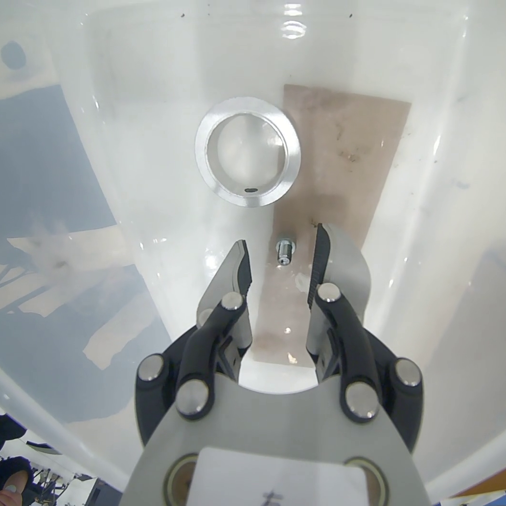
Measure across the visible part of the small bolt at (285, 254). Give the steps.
Real span: about 1.7 cm
Endpoints: (285, 237), (285, 265)
Span in pixels = 265 - 237 = 28 px
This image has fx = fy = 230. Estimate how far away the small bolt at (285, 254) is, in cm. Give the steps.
Depth = focal length * real span / span in pixels = 230 * 1.7 / 28 = 14.0 cm
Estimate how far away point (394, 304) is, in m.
0.172
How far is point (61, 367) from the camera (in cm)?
9.7
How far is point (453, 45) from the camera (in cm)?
9.3
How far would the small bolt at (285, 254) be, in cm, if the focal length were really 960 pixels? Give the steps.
Depth = focal length * real span / span in pixels = 960 * 1.7 / 28 = 58.3 cm
